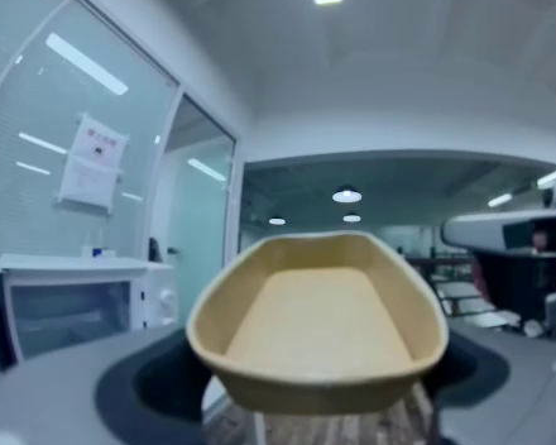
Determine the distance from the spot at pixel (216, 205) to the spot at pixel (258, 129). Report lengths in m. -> about 1.115 metres
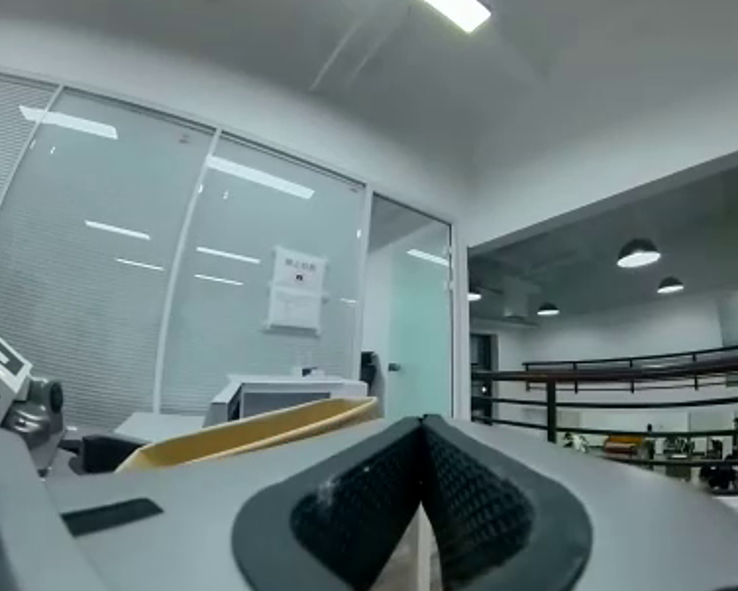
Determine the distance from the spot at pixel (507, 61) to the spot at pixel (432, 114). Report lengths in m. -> about 0.900 metres
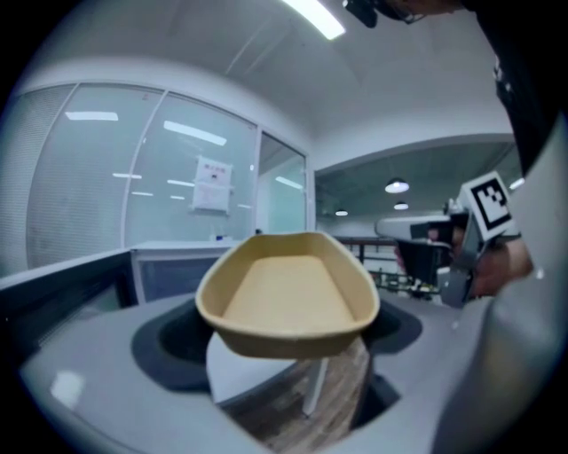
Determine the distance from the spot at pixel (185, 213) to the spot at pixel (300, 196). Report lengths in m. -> about 1.537 metres
